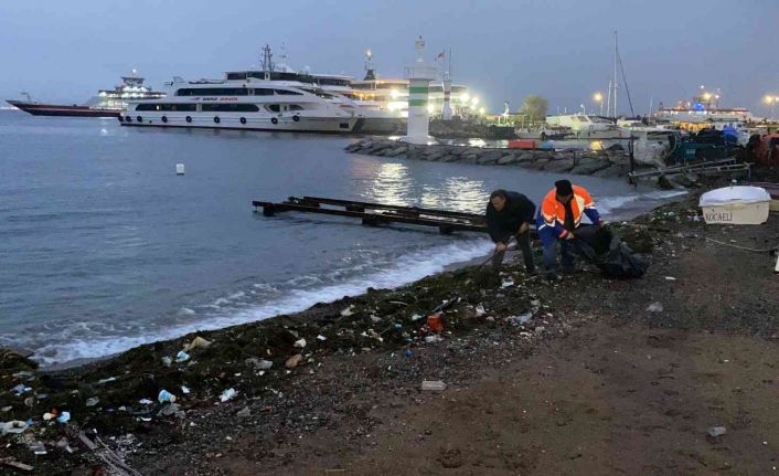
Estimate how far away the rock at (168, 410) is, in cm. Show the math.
Edges: (157, 414), (179, 409)
True size ≈ 17.7 cm
Apparent size = √((179 - 157)² + (414 - 409)²) = 23 px
Focal length ≈ 640 px
Depth = focal length × true size / apparent size = 640 × 17.7 / 23 = 492.5 cm
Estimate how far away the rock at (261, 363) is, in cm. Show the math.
Edges: (247, 361), (272, 365)
True size ≈ 23.3 cm
Apparent size = √((272 - 247)² + (365 - 361)²) = 25 px
Depth = focal length × true size / apparent size = 640 × 23.3 / 25 = 596.5 cm
